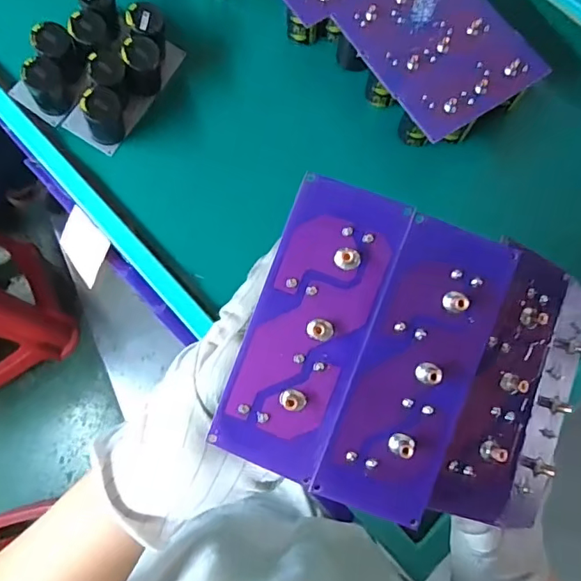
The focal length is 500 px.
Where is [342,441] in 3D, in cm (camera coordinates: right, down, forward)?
(2.4, 7.0, 23.2)

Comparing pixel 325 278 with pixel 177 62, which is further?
pixel 177 62

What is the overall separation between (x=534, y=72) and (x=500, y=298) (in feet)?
1.088

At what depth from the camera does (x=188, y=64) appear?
1.687 feet

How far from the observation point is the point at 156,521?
0.275 m

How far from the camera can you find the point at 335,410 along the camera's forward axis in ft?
0.761

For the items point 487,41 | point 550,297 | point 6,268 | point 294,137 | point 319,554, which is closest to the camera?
point 550,297

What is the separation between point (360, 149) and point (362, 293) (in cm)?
34.9

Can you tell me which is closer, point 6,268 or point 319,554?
point 319,554

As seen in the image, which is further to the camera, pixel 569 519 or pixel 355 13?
pixel 569 519

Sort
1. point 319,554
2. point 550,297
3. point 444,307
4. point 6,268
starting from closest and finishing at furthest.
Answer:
point 444,307, point 550,297, point 319,554, point 6,268

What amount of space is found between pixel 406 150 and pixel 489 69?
0.110 m

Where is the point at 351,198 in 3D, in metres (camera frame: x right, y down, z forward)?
(0.029, -0.043, 0.234)

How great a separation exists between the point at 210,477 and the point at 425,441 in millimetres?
108

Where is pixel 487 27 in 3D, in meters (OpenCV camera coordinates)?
(0.188, -0.251, 0.469)

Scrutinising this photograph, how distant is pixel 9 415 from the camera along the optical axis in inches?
53.19

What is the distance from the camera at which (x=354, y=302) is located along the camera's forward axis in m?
0.231

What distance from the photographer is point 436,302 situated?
231mm

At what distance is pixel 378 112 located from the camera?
1.738 feet

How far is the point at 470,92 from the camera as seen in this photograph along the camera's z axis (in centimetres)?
45.3

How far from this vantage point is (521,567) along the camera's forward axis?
12.42 inches

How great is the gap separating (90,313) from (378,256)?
4.249 feet

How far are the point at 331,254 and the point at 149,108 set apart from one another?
357 mm
